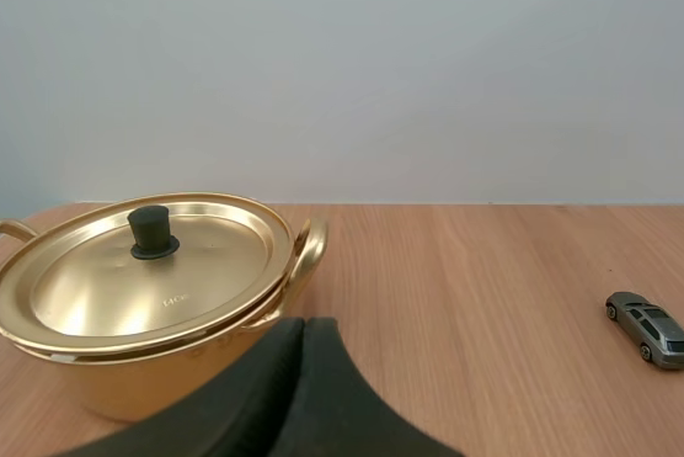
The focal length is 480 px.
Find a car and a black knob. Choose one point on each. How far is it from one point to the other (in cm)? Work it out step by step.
Car: at (652, 331), depth ~ 30.3 cm
Black knob: at (151, 230), depth ~ 27.1 cm
Difference in the image plane ~ 31.3 cm
Depth difference = 30.3 - 27.1 = 3.2 cm
Distance = sqrt(difference in the image plane**2 + depth difference**2) = sqrt(31.3**2 + 3.2**2) = 31.5 cm
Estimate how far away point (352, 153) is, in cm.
48.2
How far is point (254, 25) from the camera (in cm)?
42.1
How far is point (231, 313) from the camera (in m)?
0.234
